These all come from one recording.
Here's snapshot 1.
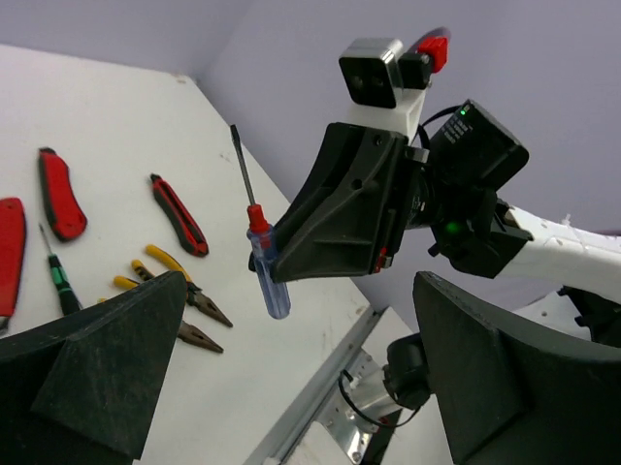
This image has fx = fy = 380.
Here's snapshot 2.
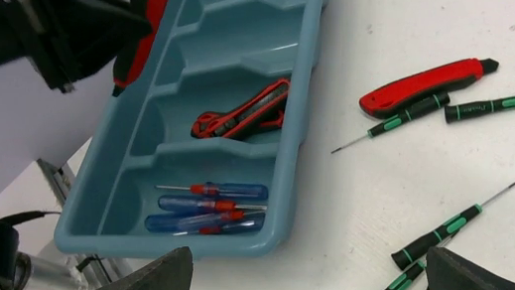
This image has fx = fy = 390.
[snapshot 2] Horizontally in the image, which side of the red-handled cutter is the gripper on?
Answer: left
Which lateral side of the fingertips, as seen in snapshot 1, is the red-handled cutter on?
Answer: left
